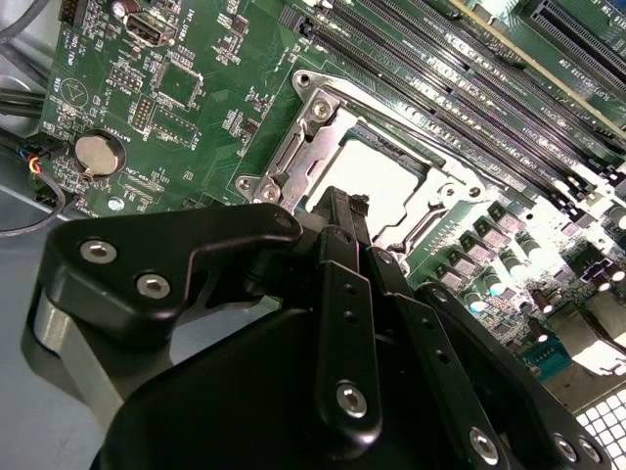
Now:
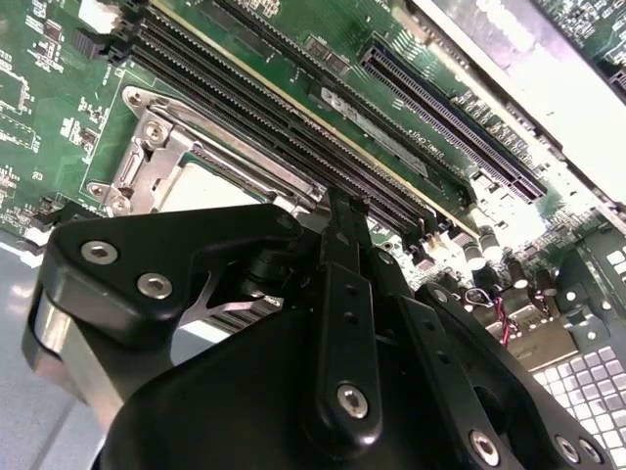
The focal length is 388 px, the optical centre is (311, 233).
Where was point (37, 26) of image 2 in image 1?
[226, 22]
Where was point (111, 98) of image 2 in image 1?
[279, 84]
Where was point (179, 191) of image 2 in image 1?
[334, 172]
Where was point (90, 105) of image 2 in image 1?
[257, 94]
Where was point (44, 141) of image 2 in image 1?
[204, 137]
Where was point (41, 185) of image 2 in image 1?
[189, 186]
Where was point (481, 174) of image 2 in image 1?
out of view
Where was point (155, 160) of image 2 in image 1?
[316, 140]
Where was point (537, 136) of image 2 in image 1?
out of view
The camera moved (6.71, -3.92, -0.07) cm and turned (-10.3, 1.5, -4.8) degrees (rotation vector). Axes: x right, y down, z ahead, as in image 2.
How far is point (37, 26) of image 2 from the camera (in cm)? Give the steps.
In image 1: (226, 22)
Lens distortion: small
Corrected for the turn = (226, 22) rotated by (10.3, -1.5, 4.8) degrees = (227, -89)
Disparity in x = 227 − 37 = 190 px
Pixels from centre = 227 − 311 = -84 px
Depth = (focal length × move right − pixels from centre × move ahead) / disparity = (388 × 6.71 − (-84) × (-0.07)) / 190 = (2603.48 − 5.88) / 190 = 2597.6 / 190 = 13.7 cm
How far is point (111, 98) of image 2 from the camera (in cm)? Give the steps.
In image 1: (279, 84)
Lens distortion: small
Corrected for the turn = (279, 84) rotated by (10.3, -1.5, 4.8) degrees = (282, -6)
Disparity in x = 282 − 111 = 171 px
Pixels from centre = 282 − 311 = -29 px
Depth = (focal length × move right − pixels from centre × move ahead) / disparity = (388 × 6.71 − (-29) × (-0.07)) / 171 = (2603.48 − 2.03) / 171 = 2601.45 / 171 = 15.2 cm
